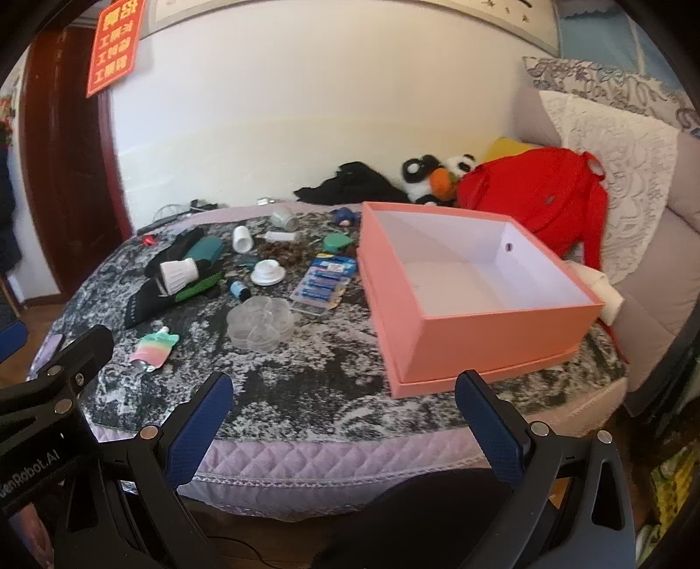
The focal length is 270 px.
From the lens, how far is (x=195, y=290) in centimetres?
41.7

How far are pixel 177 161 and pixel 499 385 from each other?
118.0 cm

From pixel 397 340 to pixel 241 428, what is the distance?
19.6cm

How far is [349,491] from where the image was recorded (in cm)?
22.5

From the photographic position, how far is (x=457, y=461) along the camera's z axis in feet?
0.768

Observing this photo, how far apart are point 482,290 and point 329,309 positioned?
0.939 ft

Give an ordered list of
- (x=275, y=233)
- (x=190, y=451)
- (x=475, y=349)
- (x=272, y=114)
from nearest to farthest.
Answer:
(x=190, y=451) → (x=475, y=349) → (x=275, y=233) → (x=272, y=114)

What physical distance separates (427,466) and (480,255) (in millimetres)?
439

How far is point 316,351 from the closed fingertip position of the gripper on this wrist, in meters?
0.226

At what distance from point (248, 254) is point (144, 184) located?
0.784 metres

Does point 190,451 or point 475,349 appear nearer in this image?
point 190,451

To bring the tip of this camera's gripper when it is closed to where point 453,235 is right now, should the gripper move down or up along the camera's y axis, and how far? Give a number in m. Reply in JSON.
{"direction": "up", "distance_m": 0.150}

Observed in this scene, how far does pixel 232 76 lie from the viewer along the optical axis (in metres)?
0.650

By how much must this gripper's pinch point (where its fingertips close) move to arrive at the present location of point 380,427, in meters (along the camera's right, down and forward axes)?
(0.039, 0.107, 0.137)

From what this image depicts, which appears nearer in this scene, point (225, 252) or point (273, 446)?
point (273, 446)

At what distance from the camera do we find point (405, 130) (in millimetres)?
816

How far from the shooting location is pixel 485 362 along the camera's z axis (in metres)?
0.263

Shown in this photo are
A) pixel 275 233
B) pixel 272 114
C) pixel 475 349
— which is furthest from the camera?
pixel 272 114

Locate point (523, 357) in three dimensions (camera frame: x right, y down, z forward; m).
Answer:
(0.220, 0.077, 0.274)

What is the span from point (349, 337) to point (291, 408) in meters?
0.132

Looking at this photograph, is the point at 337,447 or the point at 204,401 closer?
the point at 204,401

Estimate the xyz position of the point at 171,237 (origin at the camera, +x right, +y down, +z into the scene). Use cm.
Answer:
(-52.0, -17.3, 68.7)

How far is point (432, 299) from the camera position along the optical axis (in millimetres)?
431

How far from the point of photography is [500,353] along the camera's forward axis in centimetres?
25.5

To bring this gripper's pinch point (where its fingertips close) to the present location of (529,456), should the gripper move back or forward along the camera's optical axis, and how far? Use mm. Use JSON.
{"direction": "back", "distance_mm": 76}

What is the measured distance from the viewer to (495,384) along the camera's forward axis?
0.309m

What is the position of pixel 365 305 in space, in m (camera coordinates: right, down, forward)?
(0.033, 0.018, 0.426)
